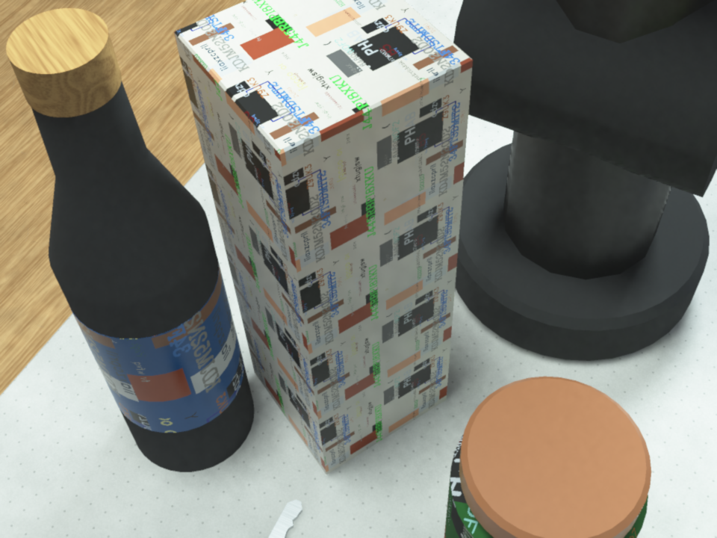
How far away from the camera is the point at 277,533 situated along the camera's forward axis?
1.387 feet

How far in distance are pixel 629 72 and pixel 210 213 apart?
27.2 cm

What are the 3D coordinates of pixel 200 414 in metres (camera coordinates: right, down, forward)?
(-0.068, 0.063, 0.408)

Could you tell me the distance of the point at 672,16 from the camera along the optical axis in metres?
0.335

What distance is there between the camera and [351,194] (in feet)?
0.999

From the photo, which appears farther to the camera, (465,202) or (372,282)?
(465,202)

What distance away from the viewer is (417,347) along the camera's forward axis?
1.333 ft

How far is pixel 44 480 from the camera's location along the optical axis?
446 mm

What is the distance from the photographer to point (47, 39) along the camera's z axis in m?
0.280

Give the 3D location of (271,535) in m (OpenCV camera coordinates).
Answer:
(-0.039, 0.119, 0.422)

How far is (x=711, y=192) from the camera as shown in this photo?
1.769ft

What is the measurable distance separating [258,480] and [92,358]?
0.113m

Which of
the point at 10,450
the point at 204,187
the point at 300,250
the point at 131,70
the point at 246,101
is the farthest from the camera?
the point at 131,70

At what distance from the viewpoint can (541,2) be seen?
0.356 meters

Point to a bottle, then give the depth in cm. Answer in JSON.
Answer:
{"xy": [132, 252], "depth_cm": 32.6}

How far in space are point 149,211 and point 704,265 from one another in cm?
28.4

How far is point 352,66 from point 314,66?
1.2 centimetres

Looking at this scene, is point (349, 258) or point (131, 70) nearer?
point (349, 258)
